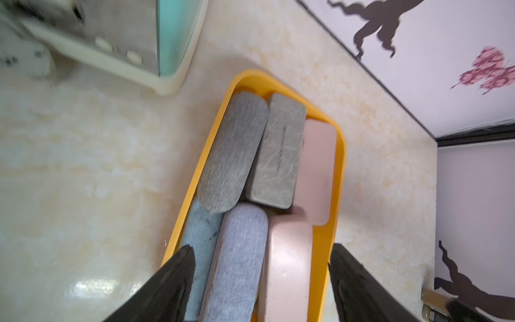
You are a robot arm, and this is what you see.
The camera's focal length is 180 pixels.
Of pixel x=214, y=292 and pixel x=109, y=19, pixel x=109, y=19 is higher.
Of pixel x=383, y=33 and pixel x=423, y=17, pixel x=423, y=17 is higher.
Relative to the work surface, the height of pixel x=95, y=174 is 0.0 centimetres.
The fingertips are 19.8 centimetres off the work surface.
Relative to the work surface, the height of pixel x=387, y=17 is 8.2 centimetres.
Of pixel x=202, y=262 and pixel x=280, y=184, pixel x=202, y=262 is lower.
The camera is 28.8 centimetres above the work surface.
